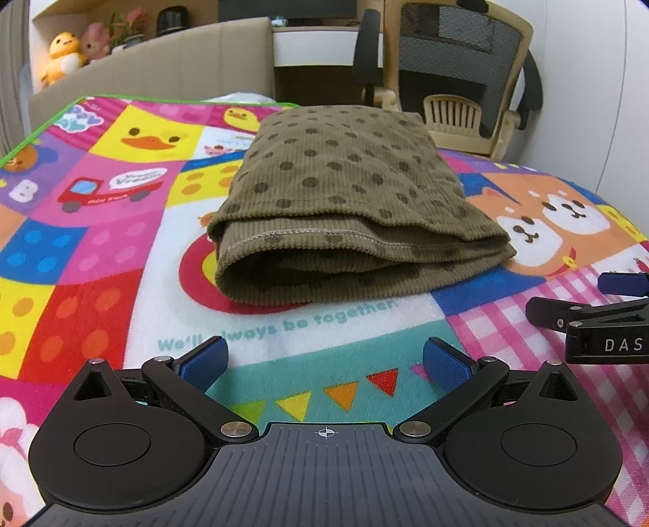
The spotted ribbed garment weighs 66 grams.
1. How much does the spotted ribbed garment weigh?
The spotted ribbed garment weighs 66 grams.
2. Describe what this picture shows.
A folded olive-brown garment with dark polka dots lies on a colourful cartoon-printed cover, with a black gripper in front and a desk chair behind.
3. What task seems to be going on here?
It looks like the gripper is being used to fold a piece of spotted clothing.
4. I want the one farther from the camera, the colourful play mat at (102, 251) or the white desk at (316, 45).
The white desk
5. Between pixel (229, 63) and pixel (263, 239), what's closest to the camera?
Pixel (263, 239)
